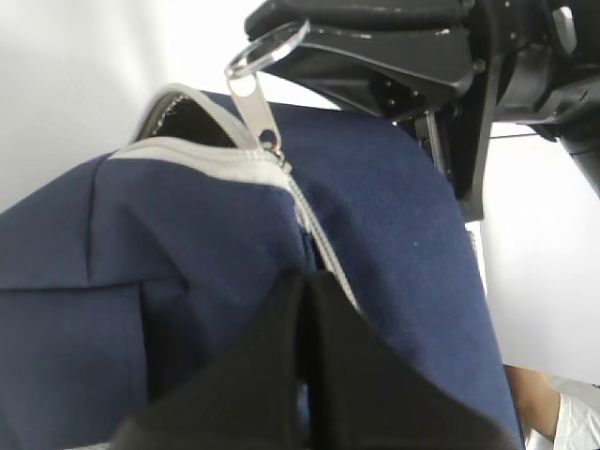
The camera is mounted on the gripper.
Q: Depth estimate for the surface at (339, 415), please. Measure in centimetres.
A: 6.0 centimetres
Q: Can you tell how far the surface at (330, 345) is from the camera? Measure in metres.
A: 0.083 metres
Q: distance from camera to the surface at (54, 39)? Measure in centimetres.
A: 21.7 centimetres
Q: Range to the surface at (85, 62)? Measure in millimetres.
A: 229 millimetres
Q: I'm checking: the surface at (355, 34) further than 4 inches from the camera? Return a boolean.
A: true
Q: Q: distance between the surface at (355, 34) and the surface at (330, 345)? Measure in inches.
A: 4.4 inches
